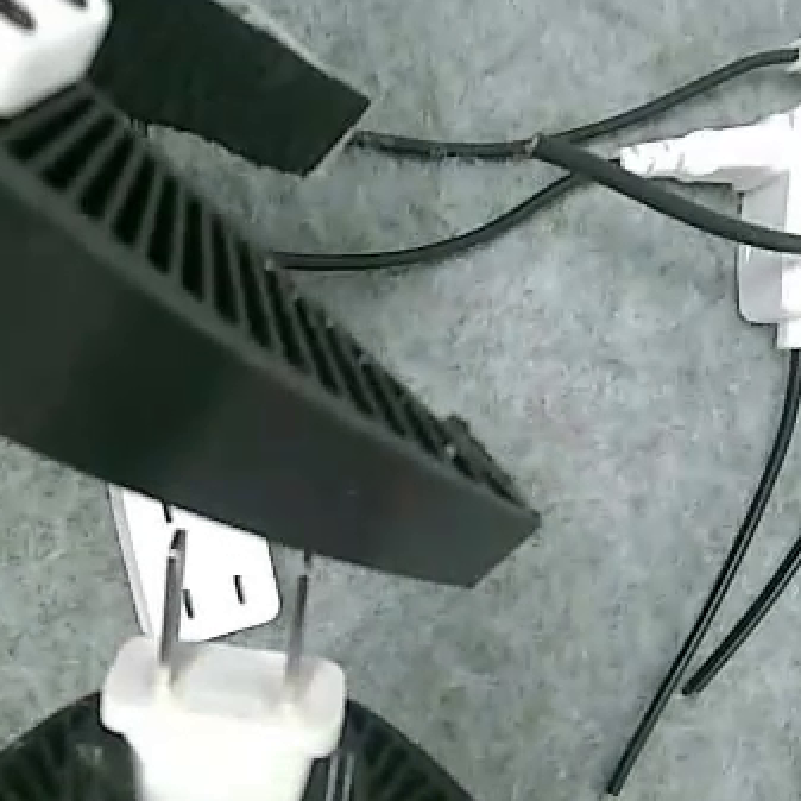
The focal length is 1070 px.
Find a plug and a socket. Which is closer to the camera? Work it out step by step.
Plug: at (215, 702), depth ≈ 11.3 cm
Socket: at (231, 583), depth ≈ 23.9 cm
Comparison: 11.3 < 23.9
Answer: plug
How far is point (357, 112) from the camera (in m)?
0.149
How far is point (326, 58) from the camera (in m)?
0.248
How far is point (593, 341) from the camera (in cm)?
27.5
